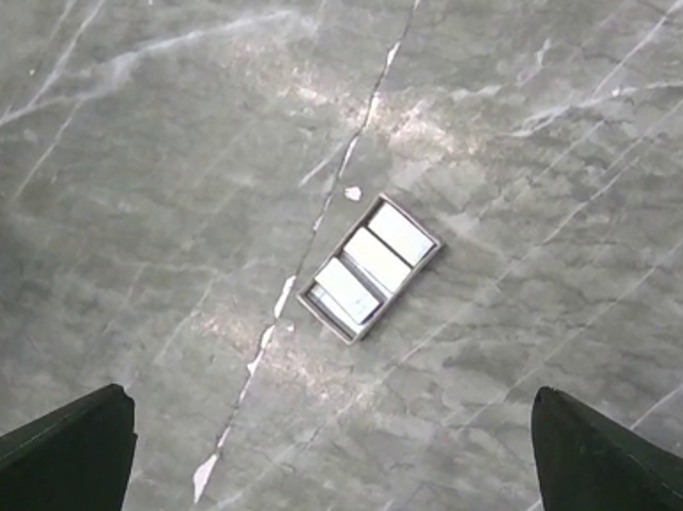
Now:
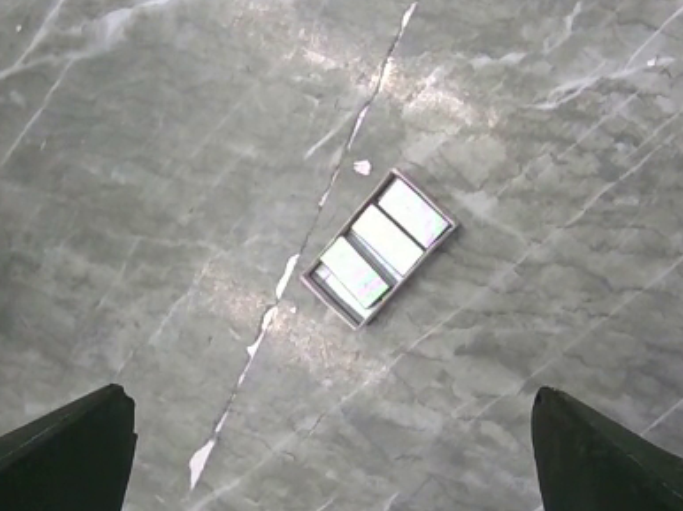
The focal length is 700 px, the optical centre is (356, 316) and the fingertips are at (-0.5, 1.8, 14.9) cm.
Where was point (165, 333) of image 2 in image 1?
[169, 353]
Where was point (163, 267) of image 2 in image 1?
[167, 291]
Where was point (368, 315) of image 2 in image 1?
[361, 331]
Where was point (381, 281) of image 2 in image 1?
[372, 298]
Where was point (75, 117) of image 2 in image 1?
[84, 153]
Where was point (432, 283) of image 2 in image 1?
[420, 300]
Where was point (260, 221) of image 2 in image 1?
[259, 246]
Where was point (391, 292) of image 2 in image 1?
[382, 309]
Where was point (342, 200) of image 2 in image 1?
[334, 224]
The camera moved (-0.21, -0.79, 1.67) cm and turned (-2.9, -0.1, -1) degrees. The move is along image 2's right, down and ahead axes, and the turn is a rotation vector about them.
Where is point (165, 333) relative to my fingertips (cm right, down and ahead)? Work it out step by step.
In image 1: (169, 353)
Lens distortion: small
Without the rotation = (169, 353) rotated by (2.9, 0.1, 1) degrees = (170, 314)
Disparity in y = 314 - 333 = -19 px
Pixels from centre = 314 - 316 = -2 px
Depth = (focal length * move down - pixels from centre * move ahead) / disparity = (700 * (-0.79) - (-2) * 1.67) / (-19) = (-553 - (-3.34)) / (-19) = -549.66 / (-19) = 28.9 cm
Right of the camera = (x - centre x) * depth / focal length = (165 - 356) * 28.9 / 700 = -7.9 cm
Down from the camera = (y - centre y) * depth / focal length = (333 - 316) * 28.9 / 700 = 0.7 cm
From the fingertips = (right, down, depth) - fingertips = (-7.9, 0.7, 28.9) - (-0.5, 1.8, 14.9) = (-7.4, -1.1, 14.0) cm
Would the fingertips close on that exact spot? no
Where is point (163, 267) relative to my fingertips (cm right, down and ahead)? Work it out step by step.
In image 1: (167, 291)
Lens distortion: small
Without the rotation = (167, 291) rotated by (2.9, 0.1, 1) degrees = (168, 252)
Disparity in y = 252 - 267 = -15 px
Pixels from centre = 252 - 316 = -64 px
Depth = (focal length * move down - pixels from centre * move ahead) / disparity = (700 * (-0.79) - (-64) * 1.67) / (-15) = (-553 - (-106.88)) / (-15) = -446.12 / (-15) = 29.7 cm
Right of the camera = (x - centre x) * depth / focal length = (163 - 356) * 29.7 / 700 = -8.2 cm
Down from the camera = (y - centre y) * depth / focal length = (267 - 316) * 29.7 / 700 = -2.1 cm
From the fingertips = (right, down, depth) - fingertips = (-8.2, -2.1, 29.7) - (-0.5, 1.8, 14.9) = (-7.7, -3.9, 14.8) cm
Would the fingertips close on that exact spot? no
